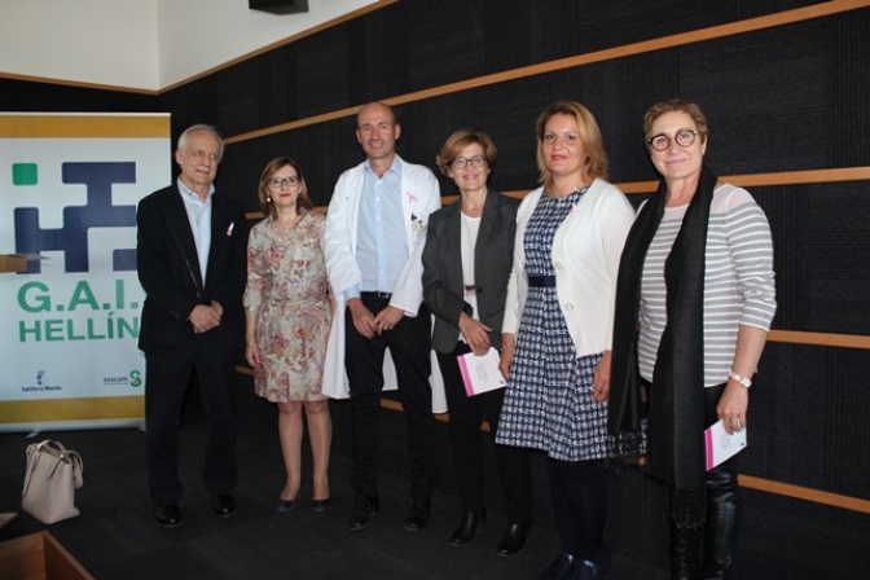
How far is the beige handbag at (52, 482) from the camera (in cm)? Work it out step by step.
Edge pixels: (50, 439), (50, 524)
Real span ≈ 37.6 cm
Span in pixels = 524 - 439 = 85 px
Focal length ≈ 680 px
Distance from the camera = focal length * real span / span in pixels = 680 * 37.6 / 85 = 300.8 cm
